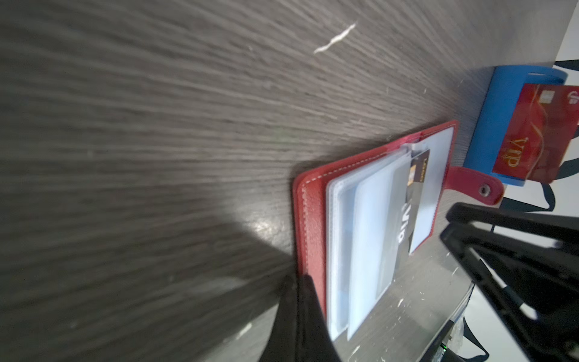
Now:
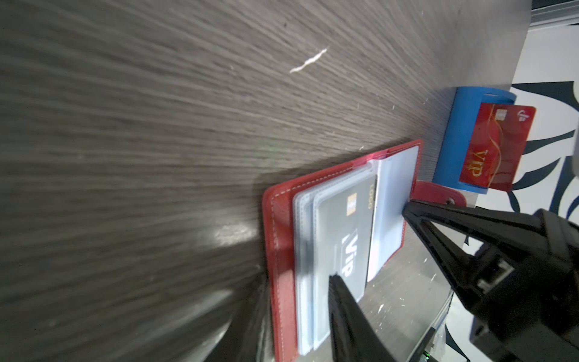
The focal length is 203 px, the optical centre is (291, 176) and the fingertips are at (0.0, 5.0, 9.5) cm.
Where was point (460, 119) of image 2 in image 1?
[497, 103]
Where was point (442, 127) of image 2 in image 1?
[475, 113]
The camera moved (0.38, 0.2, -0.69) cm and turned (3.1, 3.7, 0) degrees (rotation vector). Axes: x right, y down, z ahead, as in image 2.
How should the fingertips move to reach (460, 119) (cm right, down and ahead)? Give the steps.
Same point in image 1: (497, 103)
Lens distortion: small
With the camera's turn undone = (497, 103) rotated by (-3.1, -3.7, 0) degrees = (469, 119)
Disparity in x = 469 − 460 = 9 px, too small to triangulate
Depth ≈ 22.0 cm
Right of the camera ≈ 18.4 cm
Down from the camera ≈ -5.8 cm
Offset = (right, down, depth) − fingertips = (18.4, -5.8, 22.0) − (0.0, 5.0, 9.5) = (18.4, -10.8, 12.5) cm
Between the fingers? no
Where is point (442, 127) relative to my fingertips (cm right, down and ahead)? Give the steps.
Same point in image 1: (475, 113)
Lens distortion: small
With the camera's turn undone = (475, 113) rotated by (-3.1, -3.7, 0) degrees = (450, 128)
Disparity in x = 450 − 442 = 8 px, too small to triangulate
Depth ≈ 21.7 cm
Right of the camera ≈ 16.2 cm
Down from the camera ≈ -4.9 cm
Offset = (right, down, depth) − fingertips = (16.2, -4.9, 21.7) − (0.0, 5.0, 9.5) = (16.2, -9.9, 12.2) cm
Between the fingers? no
